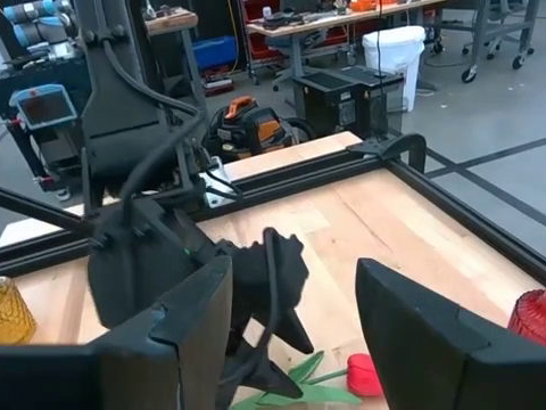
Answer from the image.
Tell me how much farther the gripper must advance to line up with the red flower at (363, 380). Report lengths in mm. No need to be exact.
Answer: 163mm
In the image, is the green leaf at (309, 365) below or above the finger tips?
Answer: below
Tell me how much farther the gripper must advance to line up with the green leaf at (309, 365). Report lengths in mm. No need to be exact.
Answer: 201mm
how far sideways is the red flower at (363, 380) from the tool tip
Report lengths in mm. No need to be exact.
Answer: right by 82mm
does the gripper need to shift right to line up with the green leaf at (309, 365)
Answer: yes
